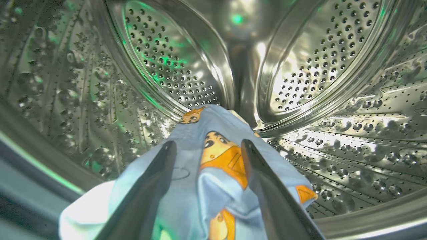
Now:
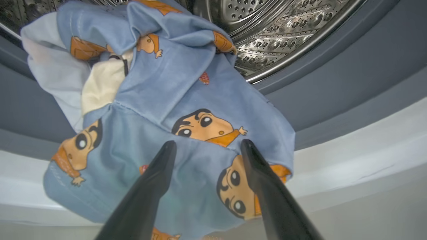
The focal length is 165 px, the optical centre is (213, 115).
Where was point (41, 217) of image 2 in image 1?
out of view
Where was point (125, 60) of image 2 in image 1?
out of view
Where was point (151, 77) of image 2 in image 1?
out of view
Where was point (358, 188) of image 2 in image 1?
out of view
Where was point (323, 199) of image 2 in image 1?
out of view
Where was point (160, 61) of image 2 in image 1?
out of view
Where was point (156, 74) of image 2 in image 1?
out of view
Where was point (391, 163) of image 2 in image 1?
out of view
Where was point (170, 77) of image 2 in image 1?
out of view
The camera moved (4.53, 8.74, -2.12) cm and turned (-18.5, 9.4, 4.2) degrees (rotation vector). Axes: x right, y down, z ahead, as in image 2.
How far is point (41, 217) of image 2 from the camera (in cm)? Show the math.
Same point in image 1: out of view, so can't triangulate
Depth by eye ≈ 13.8 cm
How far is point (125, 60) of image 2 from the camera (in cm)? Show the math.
Same point in image 1: out of view, so can't triangulate
Depth by eye ≈ 11.5 cm
